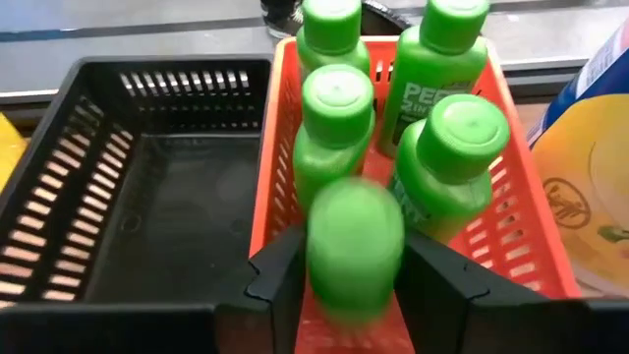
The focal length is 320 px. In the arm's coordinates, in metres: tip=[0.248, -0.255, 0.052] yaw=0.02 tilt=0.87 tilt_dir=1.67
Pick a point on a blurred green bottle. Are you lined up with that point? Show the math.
Blurred green bottle: pixel (355, 212)
Going straight down, the gripper lands at: (350, 230)
Error right in the picture: about 0.001 m
Error up in the picture: about -0.003 m
Picture right, in the arm's axes = (cos(yaw), sin(yaw)) = (cos(0.02), sin(0.02)) = (1.000, 0.020)
Picture up, in the arm's axes = (-sin(yaw), cos(yaw)) = (-0.020, 1.000)
Move = error right * picture right + error up * picture up = 0.001 * (1.000, 0.020) + (-0.003) * (-0.020, 1.000) = (0.001, -0.003) m
Goal = tip + move = (0.248, -0.255) + (0.001, -0.003) = (0.249, -0.258) m
Distance to move = sqrt(0.001^2 + (-0.003)^2) = 0.003 m
Lined up (within 0.02 m)? 0.003 < 0.02, so yes
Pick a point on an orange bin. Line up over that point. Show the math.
Orange bin: pixel (511, 236)
Going straight down, the gripper lands at: (350, 230)
Error right in the picture: about 0.067 m
Error up in the picture: about 0.007 m
Picture right, in the arm's axes = (cos(yaw), sin(yaw)) = (cos(0.02), sin(0.02)) = (1.000, 0.020)
Picture up, in the arm's axes = (-sin(yaw), cos(yaw)) = (-0.020, 1.000)
Move = error right * picture right + error up * picture up = 0.067 * (1.000, 0.020) + 0.007 * (-0.020, 1.000) = (0.067, 0.008) m
Goal = tip + move = (0.248, -0.255) + (0.067, 0.008) = (0.315, -0.247) m
Distance to move = sqrt(0.067^2 + 0.008^2) = 0.067 m
Lined up before the move (within 0.02 m)? 0.067 >= 0.02, so no
